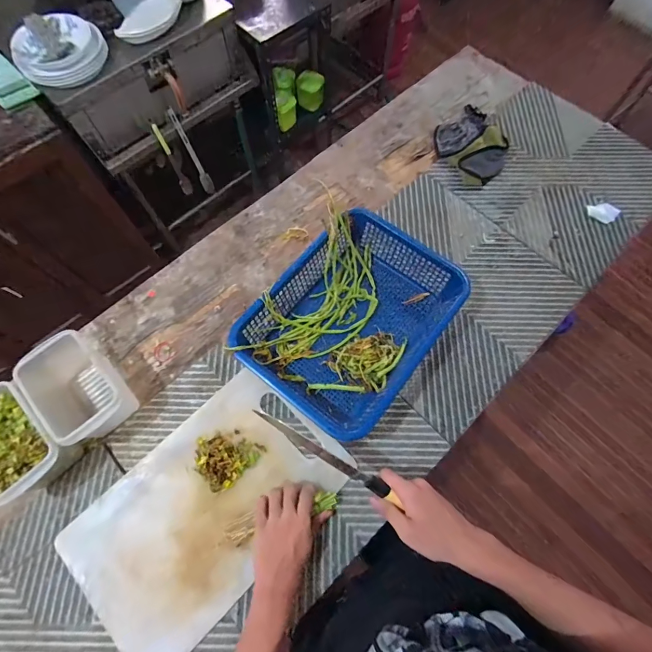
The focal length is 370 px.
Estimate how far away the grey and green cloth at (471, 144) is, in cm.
77.4
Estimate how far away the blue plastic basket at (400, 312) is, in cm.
63.1
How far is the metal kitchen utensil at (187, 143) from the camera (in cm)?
122.2
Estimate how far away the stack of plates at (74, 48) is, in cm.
99.0
